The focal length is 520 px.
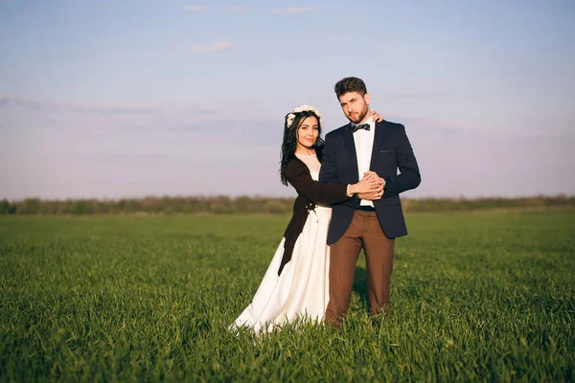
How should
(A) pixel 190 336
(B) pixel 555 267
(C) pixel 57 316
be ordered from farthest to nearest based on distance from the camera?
(B) pixel 555 267, (C) pixel 57 316, (A) pixel 190 336

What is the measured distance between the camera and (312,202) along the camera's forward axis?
561cm

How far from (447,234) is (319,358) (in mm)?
25165

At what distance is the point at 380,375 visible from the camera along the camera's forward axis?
167 inches

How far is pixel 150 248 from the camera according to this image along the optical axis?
18.6 m

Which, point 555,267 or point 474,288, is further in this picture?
point 555,267

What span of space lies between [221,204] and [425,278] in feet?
179

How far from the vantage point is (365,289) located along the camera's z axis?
9.38m

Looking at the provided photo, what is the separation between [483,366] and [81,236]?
2271 cm

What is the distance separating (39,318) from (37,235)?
20949 millimetres

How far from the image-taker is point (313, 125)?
5.69m

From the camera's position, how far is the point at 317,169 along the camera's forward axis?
573 centimetres

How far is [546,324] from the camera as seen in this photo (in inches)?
223

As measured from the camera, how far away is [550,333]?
525 cm

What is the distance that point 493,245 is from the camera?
69.7 feet

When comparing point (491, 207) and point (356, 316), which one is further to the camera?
point (491, 207)

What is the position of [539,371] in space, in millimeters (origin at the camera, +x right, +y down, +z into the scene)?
(1984, 1417, 4137)

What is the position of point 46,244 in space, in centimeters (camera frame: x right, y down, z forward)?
(-870, 192, 1892)

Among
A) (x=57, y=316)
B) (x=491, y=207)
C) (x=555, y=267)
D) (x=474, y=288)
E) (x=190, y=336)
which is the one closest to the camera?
(x=190, y=336)

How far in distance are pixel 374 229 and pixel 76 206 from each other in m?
60.2

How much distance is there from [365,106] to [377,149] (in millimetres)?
446

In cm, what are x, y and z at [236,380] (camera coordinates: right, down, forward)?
(-39, 144, 400)

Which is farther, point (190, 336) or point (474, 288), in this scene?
point (474, 288)
